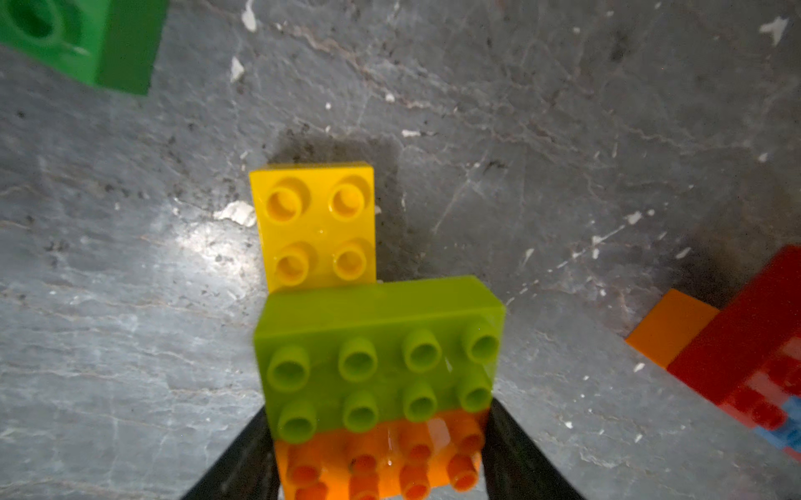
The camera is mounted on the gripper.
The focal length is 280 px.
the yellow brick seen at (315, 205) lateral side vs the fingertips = left
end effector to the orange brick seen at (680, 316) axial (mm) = 39
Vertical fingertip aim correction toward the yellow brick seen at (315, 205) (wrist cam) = up
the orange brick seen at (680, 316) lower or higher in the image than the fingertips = higher
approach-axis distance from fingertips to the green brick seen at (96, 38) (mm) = 6
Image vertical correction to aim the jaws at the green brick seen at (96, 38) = up
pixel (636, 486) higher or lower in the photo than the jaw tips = lower
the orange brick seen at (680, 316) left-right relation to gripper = right
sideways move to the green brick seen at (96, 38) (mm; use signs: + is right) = -60
